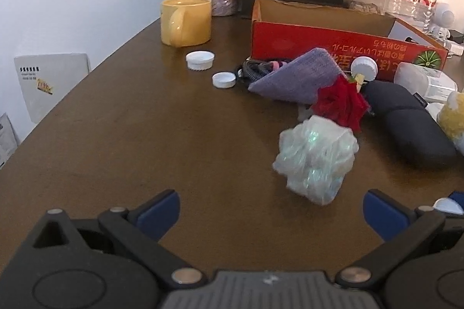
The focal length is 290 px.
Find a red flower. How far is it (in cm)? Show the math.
Location: (339, 102)
Edges: (319, 89), (367, 111)
Apparent span = sqrt((367 - 319)^2 + (111 - 89)^2) = 53 px
Real span ≈ 5.2 cm
Distance from the camera = focal length * real span / apparent span = 290 * 5.2 / 53 = 28.5 cm
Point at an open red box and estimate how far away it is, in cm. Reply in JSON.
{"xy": [345, 44], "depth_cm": 40.9}
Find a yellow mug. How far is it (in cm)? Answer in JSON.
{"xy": [186, 20], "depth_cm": 46.1}
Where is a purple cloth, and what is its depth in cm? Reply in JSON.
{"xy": [299, 75], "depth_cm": 29.2}
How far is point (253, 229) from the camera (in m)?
0.194
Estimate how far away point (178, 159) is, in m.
0.247
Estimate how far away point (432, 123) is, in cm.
28.6
